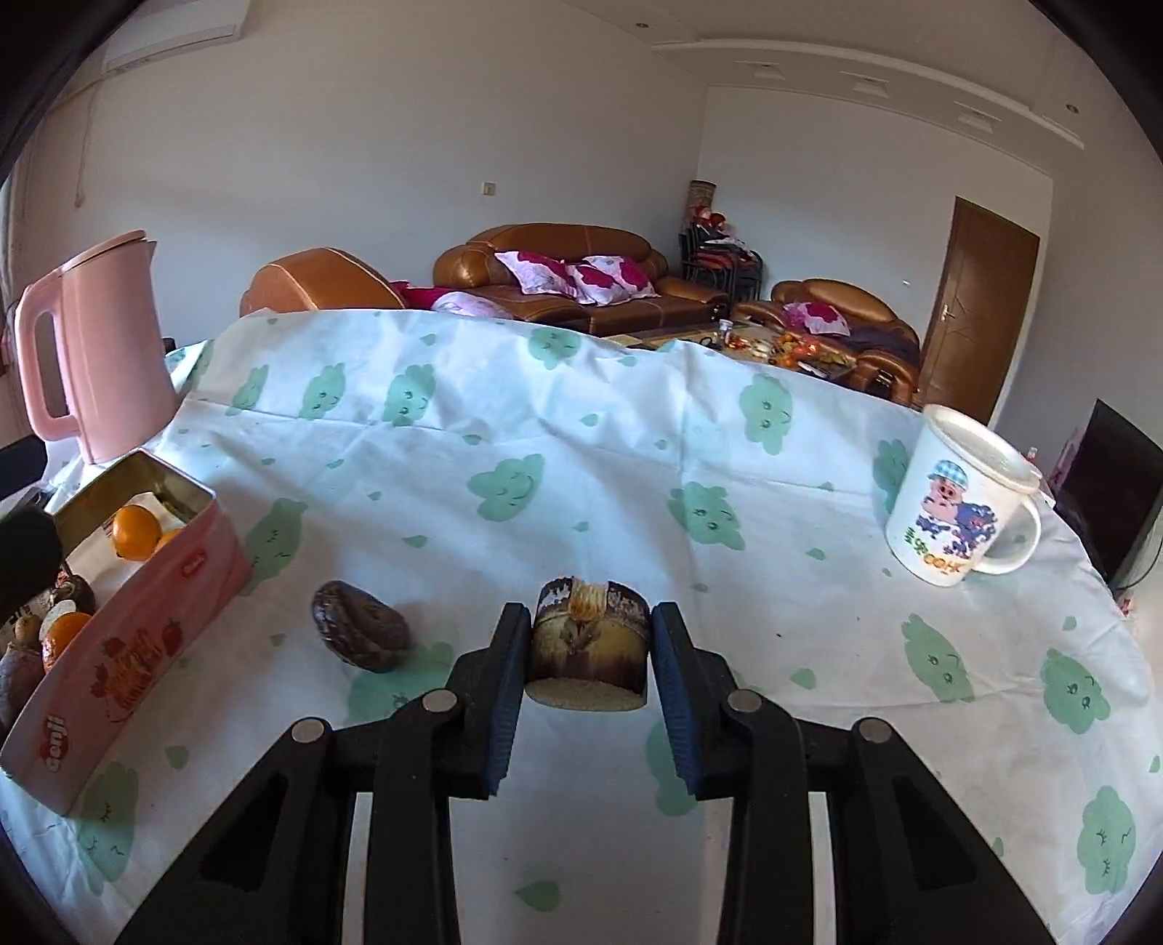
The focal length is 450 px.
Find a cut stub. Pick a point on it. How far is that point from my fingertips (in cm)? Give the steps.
Where the fingertips would meet: at (590, 624), depth: about 12.9 cm
Cut stub: at (591, 631), depth: about 10.6 cm
Ahead = object depth - fingertip depth = 10.6 - 12.9 = -2.3 cm
Right of the fingertips: about 0.0 cm
Down from the fingertips: about -0.5 cm
Straight-line distance = sqrt(ahead^2 + right^2 + down^2) = sqrt((-2.3)^2 + 0.0^2 + (-0.5)^2) = 2.4 cm
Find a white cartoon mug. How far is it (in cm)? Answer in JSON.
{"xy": [967, 480], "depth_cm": 19.1}
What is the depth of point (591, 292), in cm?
244.8
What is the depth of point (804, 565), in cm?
23.7
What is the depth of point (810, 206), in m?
3.062
